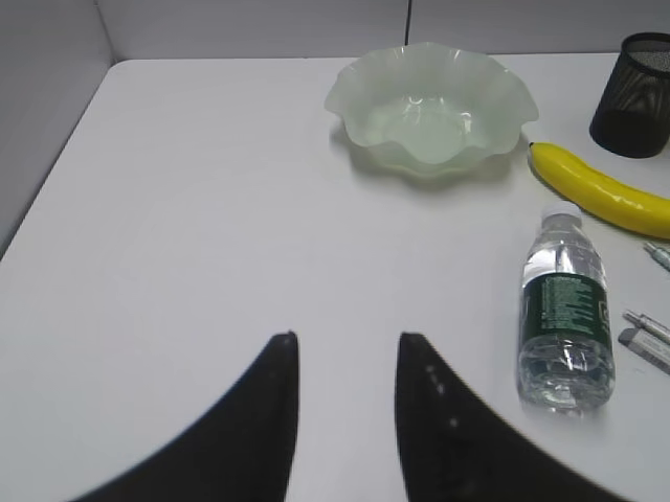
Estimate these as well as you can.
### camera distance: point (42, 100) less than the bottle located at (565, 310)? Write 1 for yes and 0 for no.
0

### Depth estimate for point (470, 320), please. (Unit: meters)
0.411

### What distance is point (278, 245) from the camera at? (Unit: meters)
0.469

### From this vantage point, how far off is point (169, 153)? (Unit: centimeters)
56.3

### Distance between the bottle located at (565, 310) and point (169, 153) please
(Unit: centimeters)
42.4

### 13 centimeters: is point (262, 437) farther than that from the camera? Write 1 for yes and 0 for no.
0

